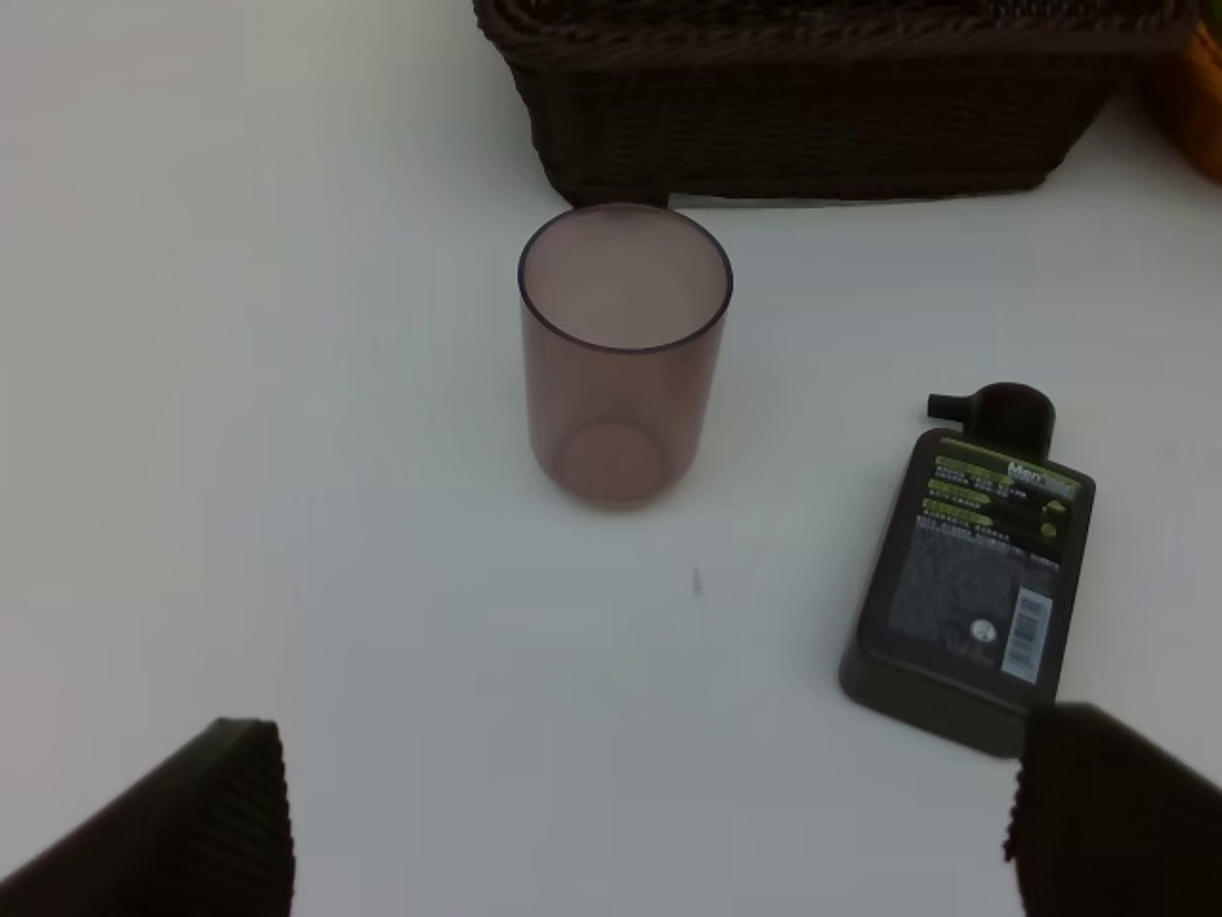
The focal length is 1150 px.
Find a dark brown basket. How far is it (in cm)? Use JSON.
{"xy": [860, 100], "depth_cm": 47.6}
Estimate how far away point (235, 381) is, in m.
0.462
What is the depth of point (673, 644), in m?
0.408
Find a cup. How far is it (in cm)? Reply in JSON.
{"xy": [625, 285], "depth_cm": 41.3}
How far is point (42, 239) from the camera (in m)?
0.500
